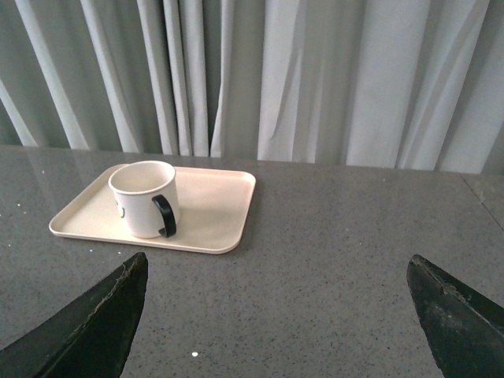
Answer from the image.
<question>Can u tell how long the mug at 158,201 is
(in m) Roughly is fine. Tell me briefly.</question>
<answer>It's about 0.12 m long.</answer>
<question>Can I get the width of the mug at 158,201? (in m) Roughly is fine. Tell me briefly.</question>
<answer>Somewhere near 0.08 m.</answer>
